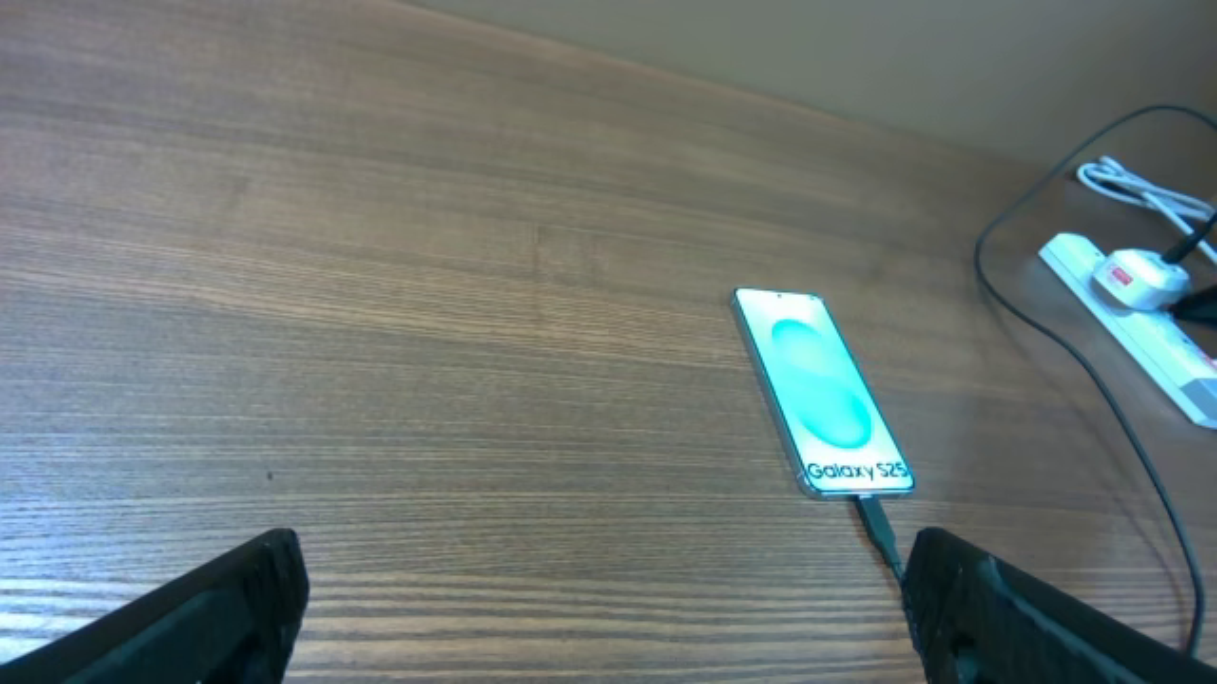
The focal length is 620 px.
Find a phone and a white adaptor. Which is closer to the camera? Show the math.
Phone: at (847, 458), depth ≈ 32.8 cm
White adaptor: at (1147, 333), depth ≈ 50.8 cm
Comparison: 32.8 < 50.8
Closer: phone
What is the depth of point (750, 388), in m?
0.352
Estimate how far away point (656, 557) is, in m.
0.267
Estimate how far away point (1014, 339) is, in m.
0.479
